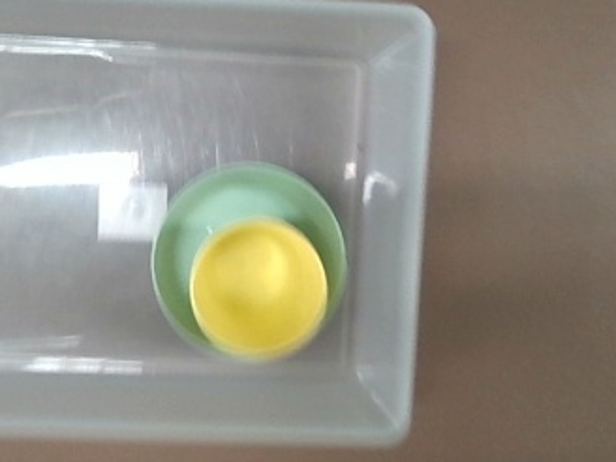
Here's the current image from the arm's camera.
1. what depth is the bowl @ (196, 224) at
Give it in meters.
0.438 m
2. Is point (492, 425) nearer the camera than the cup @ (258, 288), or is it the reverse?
the cup @ (258, 288)
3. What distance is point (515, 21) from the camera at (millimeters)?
512 mm
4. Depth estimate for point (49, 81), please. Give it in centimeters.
46.2 cm
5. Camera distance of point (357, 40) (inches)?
17.5 in
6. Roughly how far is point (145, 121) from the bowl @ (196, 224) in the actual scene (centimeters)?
8.7 cm
